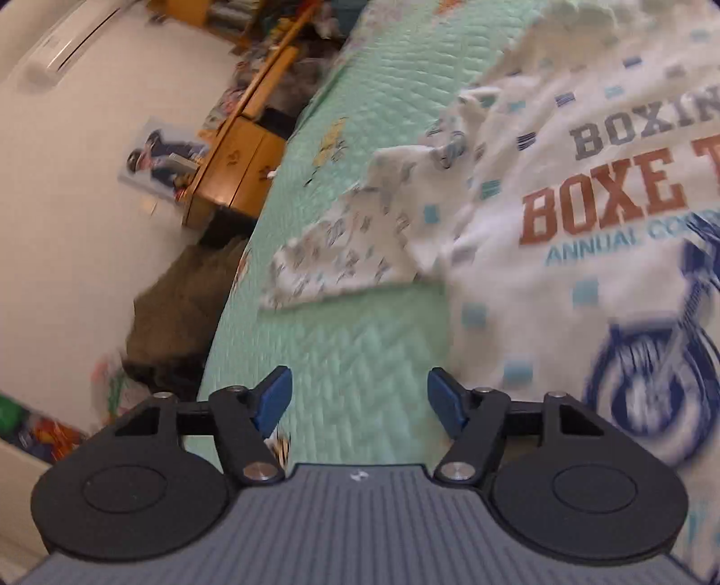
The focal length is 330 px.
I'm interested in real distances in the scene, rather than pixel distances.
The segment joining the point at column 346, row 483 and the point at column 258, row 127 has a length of 1.5 m.
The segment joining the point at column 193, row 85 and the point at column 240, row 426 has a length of 2.3 m.
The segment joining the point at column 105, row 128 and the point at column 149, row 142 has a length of 0.3 m.
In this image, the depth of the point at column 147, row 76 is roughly 1.5 m.
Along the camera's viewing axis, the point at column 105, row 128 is 1.3 m out.
